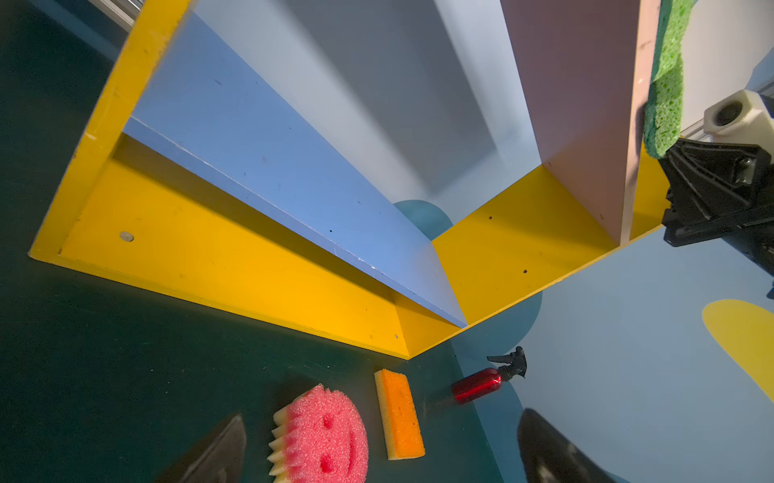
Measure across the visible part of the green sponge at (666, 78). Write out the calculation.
Real size ≈ 2.2 cm
Opposite edges: (651, 77), (682, 80)
Size in the image = √((682 - 651)² + (80 - 77)²) = 31 px
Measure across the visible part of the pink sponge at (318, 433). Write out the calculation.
Real size ≈ 9.9 cm
Opposite edges: (273, 433), (365, 433)
Size in the image = 365 - 273 = 92 px
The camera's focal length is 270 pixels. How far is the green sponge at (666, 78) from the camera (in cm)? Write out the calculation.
Depth = focal length × real size / size in the image = 270 × 2.2 / 31 = 19.2 cm
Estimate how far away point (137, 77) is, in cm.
13.1
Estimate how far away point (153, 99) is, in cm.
15.9
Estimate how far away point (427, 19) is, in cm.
39.0
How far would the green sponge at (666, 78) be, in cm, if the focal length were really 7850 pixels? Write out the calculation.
Depth = focal length × real size / size in the image = 7850 × 2.2 / 31 = 557.1 cm
